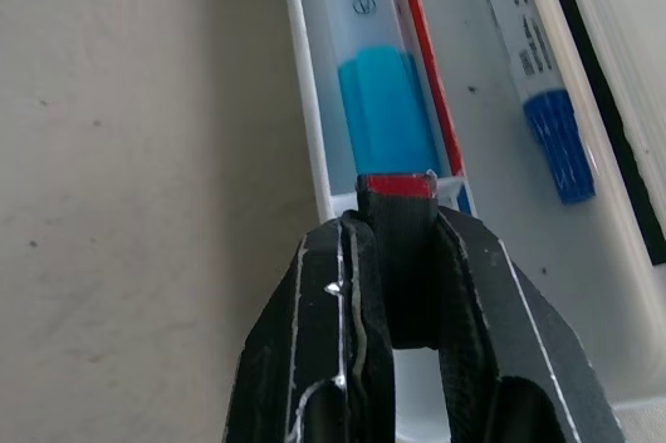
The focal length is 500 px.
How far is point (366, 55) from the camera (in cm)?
14.7
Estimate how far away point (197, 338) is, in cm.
13.4
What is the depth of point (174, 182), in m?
0.148
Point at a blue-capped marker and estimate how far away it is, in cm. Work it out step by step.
Position in the image: (534, 69)
Edges: (502, 42), (543, 28)
Span in the image = √((543 - 502)² + (42 - 28)²) = 43 px
True span ≈ 1.3 cm
Distance from the camera = focal length × true span / span in the image = 500 × 1.3 / 43 = 15.1 cm
